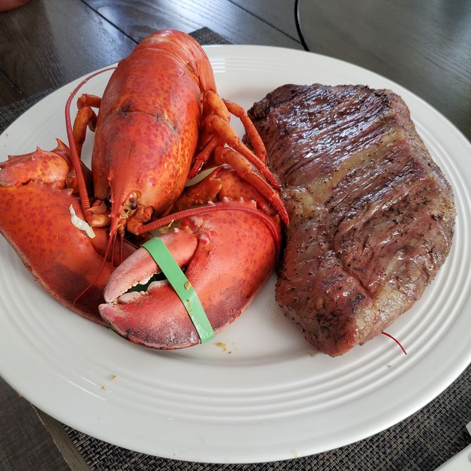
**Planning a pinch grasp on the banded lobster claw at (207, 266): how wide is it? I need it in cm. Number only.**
6.3

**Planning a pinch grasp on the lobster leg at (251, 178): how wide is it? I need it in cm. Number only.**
0.8

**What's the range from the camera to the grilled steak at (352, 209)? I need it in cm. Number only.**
41.1

